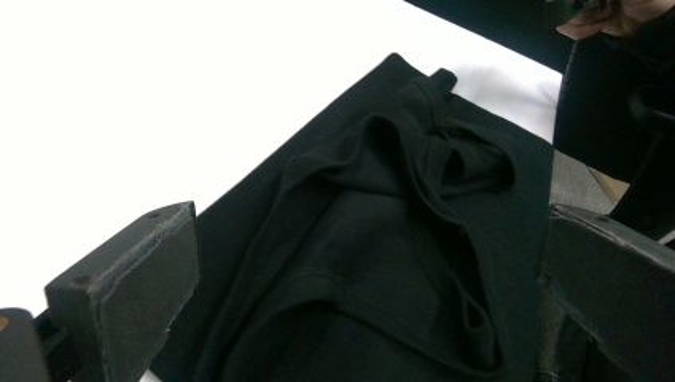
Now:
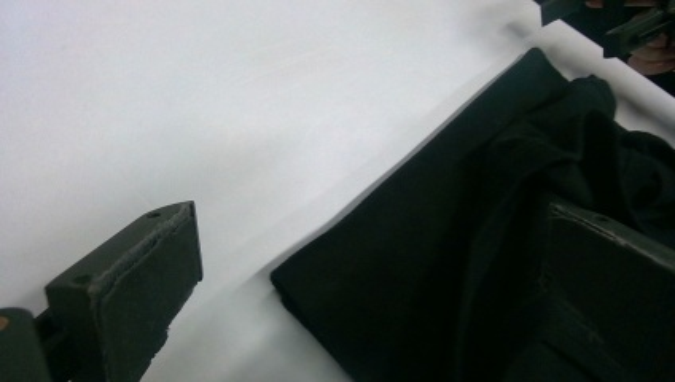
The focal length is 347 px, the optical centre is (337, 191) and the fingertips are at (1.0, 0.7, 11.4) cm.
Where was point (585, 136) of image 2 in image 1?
[363, 142]
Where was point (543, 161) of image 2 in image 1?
[303, 173]
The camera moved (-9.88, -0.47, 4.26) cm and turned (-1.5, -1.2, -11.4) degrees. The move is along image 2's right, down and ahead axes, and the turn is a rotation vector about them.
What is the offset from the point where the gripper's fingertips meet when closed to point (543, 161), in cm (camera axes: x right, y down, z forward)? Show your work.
Same point in image 1: (303, 173)
Lens distortion: small
With the camera's turn undone = (303, 173) rotated by (1.5, 1.2, 11.4) degrees = (315, 158)
Disparity in x = 315 - 543 = -228 px
Pixels from centre = 315 - 337 = -22 px
Depth = (focal length × move right - pixels from centre × move ahead) / disparity = (347 × (-9.88) - (-22) × 4.26) / (-228) = (-3428.36 - (-93.72)) / (-228) = -3334.64 / (-228) = 14.6 cm
Right of the camera = (x - centre x) × depth / focal length = (543 - 337) × 14.6 / 347 = 8.7 cm
Down from the camera = (y - centre y) × depth / focal length = (161 - 191) × 14.6 / 347 = -1.3 cm
Offset = (right, down, depth) - fingertips = (8.7, -1.3, 14.6) - (1.0, 0.7, 11.4) = (7.7, -2.0, 3.2) cm
Between the fingers? no
